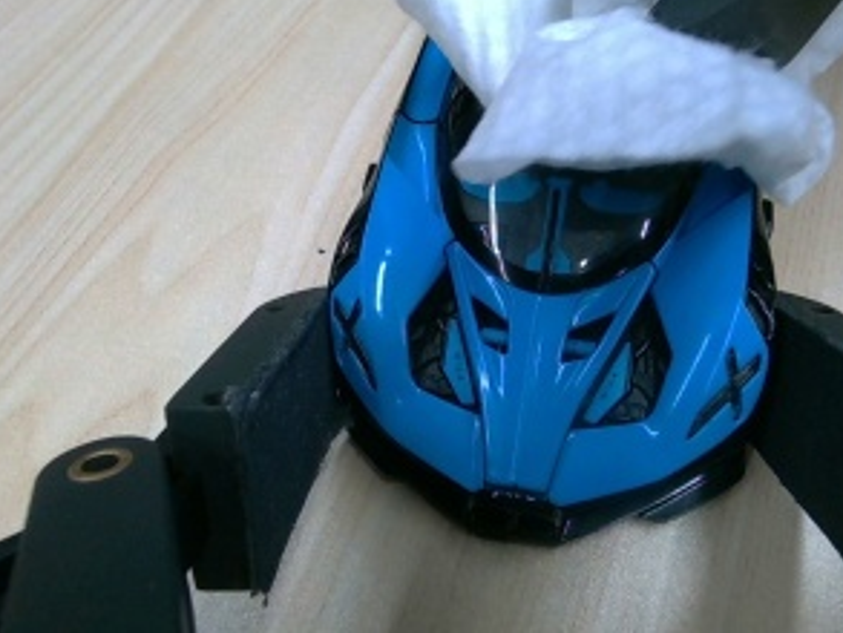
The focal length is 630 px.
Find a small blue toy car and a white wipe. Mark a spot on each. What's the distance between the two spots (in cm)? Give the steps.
Small blue toy car: at (553, 294), depth: about 8.3 cm
White wipe: at (608, 93), depth: about 6.5 cm
Difference across the image: about 2.1 cm
Depth difference = 8.3 - 6.5 = 1.8 cm
Total distance = sqrt(difference across the image^2 + depth difference^2) = sqrt(2.1^2 + 1.8^2) = 2.8 cm
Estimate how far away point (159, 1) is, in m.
0.174
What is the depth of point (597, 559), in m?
0.097
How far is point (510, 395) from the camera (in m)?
0.080
